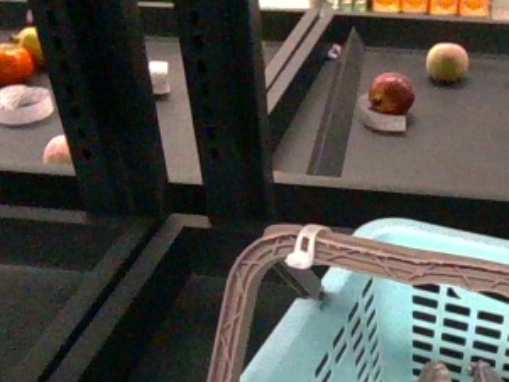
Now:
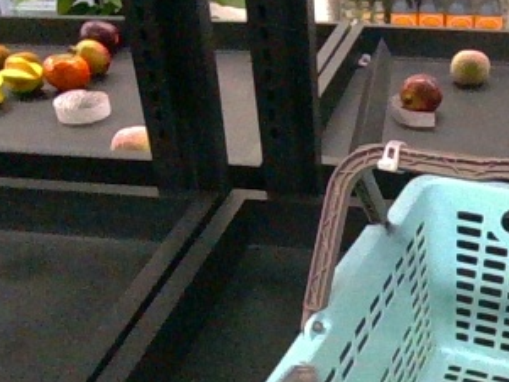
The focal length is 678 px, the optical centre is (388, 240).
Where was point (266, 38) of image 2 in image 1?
[200, 47]
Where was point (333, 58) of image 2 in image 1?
[297, 53]
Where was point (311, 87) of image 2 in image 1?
[257, 100]
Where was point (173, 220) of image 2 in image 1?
[100, 252]
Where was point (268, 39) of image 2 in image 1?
[202, 49]
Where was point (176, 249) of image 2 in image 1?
[99, 290]
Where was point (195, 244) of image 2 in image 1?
[122, 283]
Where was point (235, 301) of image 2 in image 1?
[168, 348]
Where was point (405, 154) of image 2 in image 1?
[322, 246]
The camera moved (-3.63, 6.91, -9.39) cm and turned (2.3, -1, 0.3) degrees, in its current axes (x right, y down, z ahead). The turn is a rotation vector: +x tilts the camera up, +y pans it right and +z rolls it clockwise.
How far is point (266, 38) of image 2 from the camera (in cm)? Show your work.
In image 1: (200, 47)
Lens distortion: small
With the camera's turn undone = (200, 47) rotated by (-2.3, 1, -0.3) degrees = (214, 78)
Parallax in x = 214 − 266 = -52 px
Pixels from centre = 214 − 388 = -174 px
Depth = (focal length × move right − pixels from centre × move ahead) / parallax = (678 × (-3.63) − (-174) × (-9.39)) / (-52) = (-2461.14 − 1633.86) / (-52) = -4095 / (-52) = 78.8 cm
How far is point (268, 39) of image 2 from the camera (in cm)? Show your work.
In image 1: (202, 49)
Lens distortion: small
With the camera's turn undone = (202, 49) rotated by (-2.3, 1, -0.3) degrees = (216, 80)
Parallax in x = 216 − 268 = -52 px
Pixels from centre = 216 − 388 = -172 px
Depth = (focal length × move right − pixels from centre × move ahead) / parallax = (678 × (-3.63) − (-172) × (-9.39)) / (-52) = (-2461.14 − 1615.08) / (-52) = -4076.22 / (-52) = 78.4 cm
